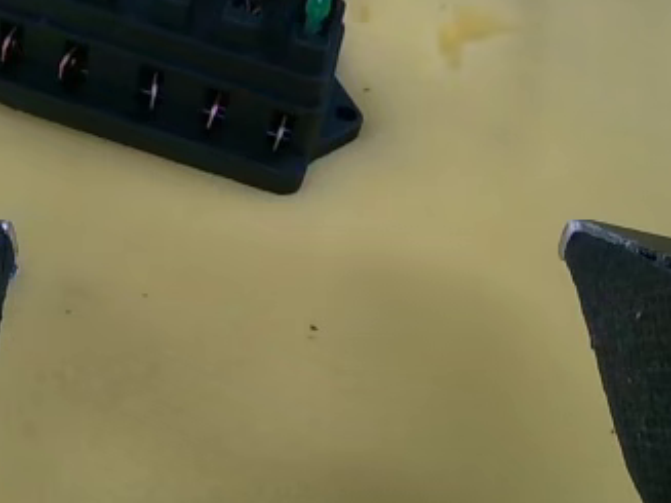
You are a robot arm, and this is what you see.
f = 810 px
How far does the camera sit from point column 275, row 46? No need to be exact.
approx. 0.16 m
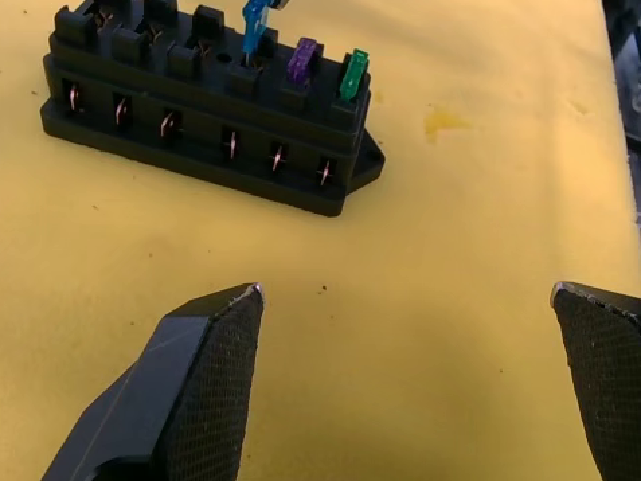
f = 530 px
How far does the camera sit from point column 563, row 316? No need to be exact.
approx. 0.10 m
